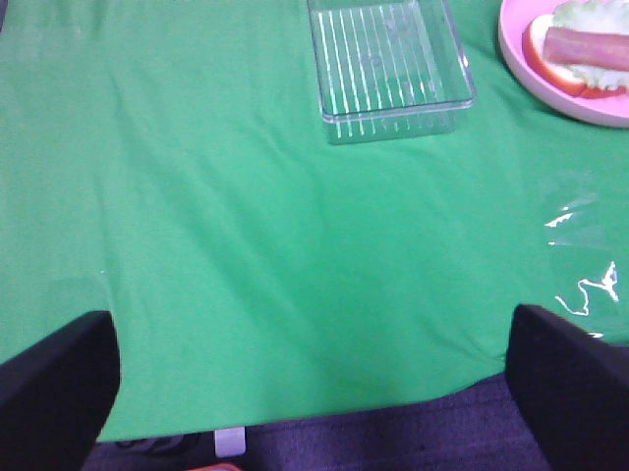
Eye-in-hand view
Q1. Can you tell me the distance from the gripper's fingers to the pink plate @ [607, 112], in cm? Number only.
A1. 41.6

